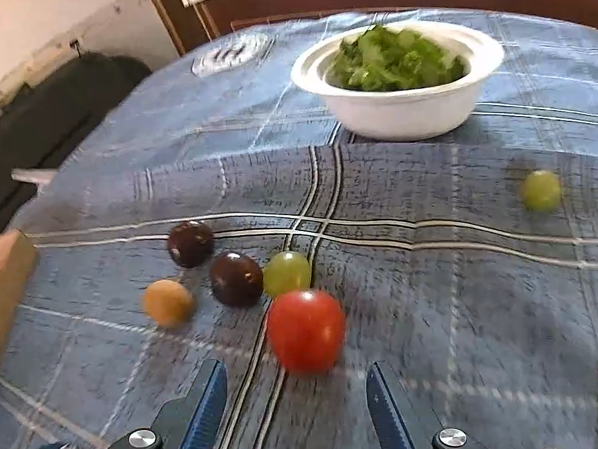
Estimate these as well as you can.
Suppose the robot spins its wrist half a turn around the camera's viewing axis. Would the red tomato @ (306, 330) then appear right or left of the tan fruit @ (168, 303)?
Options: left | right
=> left
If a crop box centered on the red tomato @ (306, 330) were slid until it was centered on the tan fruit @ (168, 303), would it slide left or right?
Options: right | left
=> left
